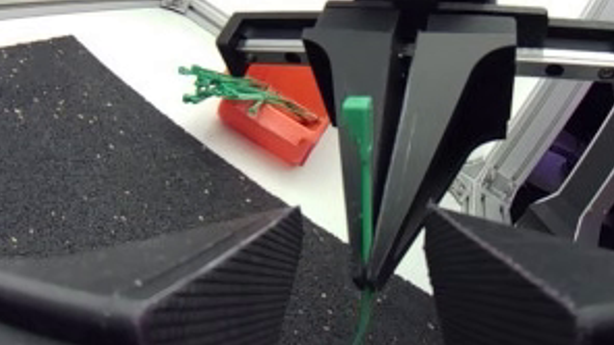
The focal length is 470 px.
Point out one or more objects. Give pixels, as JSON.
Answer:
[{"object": "tie", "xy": [359, 127]}]

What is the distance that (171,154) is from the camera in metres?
0.490

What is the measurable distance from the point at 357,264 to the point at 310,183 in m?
0.492

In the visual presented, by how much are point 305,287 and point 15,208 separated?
259 millimetres

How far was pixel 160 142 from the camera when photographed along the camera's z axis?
496 mm

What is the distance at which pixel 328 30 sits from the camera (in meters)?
0.148

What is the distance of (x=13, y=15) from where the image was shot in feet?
1.753

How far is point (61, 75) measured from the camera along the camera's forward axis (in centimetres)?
48.5

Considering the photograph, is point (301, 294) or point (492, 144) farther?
point (492, 144)

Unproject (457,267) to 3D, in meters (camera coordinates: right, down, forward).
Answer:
(0.026, 0.017, 0.080)

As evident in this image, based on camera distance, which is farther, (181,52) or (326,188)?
(181,52)

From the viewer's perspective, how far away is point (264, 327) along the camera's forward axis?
86 millimetres

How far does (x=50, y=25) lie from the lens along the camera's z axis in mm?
579

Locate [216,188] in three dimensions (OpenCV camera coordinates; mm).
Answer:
(-94, 18, 485)

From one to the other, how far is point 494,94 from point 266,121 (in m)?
0.433

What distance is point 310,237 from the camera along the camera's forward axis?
494 millimetres

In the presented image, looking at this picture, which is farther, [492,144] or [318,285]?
[492,144]
